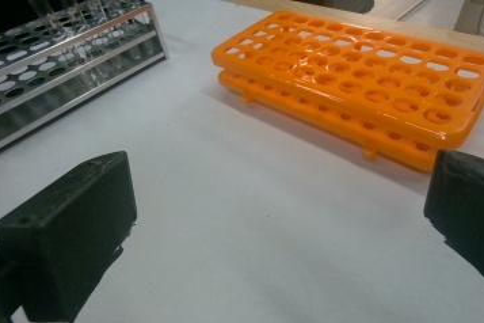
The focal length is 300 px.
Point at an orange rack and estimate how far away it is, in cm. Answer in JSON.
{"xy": [391, 90], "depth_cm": 23.0}
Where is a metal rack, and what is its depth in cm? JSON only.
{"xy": [30, 86], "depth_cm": 30.9}
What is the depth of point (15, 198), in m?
0.26
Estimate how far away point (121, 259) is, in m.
0.21
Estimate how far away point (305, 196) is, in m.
0.23
